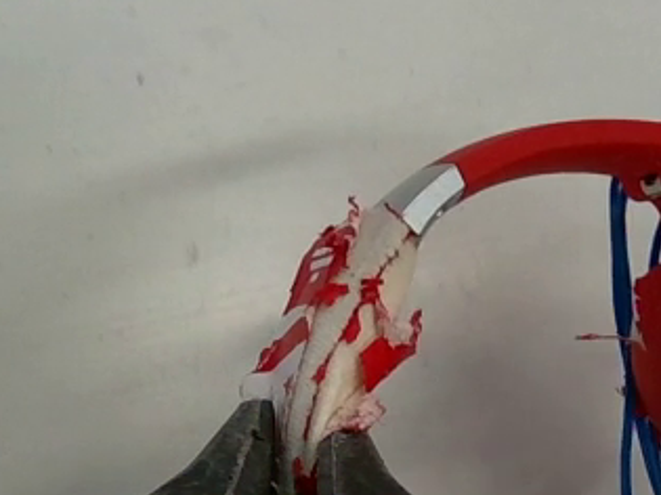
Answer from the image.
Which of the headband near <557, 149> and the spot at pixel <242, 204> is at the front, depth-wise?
The headband near <557, 149>
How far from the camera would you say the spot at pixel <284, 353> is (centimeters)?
14 centimeters
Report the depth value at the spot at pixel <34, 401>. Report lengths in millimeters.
260 millimeters
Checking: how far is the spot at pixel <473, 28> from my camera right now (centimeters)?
32 centimeters
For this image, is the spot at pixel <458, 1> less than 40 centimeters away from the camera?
Yes
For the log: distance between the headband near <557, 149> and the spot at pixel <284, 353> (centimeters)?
7 centimeters
